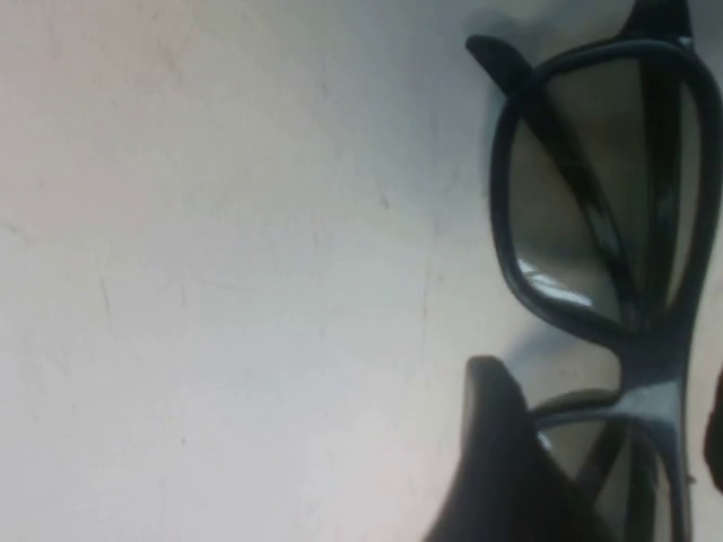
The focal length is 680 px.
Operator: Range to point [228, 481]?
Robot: About 18.9cm.
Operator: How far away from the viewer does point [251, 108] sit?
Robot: About 15.7cm.
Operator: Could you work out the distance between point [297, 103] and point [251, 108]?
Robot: About 1.1cm.
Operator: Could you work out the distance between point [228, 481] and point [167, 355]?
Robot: About 4.0cm.
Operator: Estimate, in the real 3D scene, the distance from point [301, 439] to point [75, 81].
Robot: About 10.4cm.
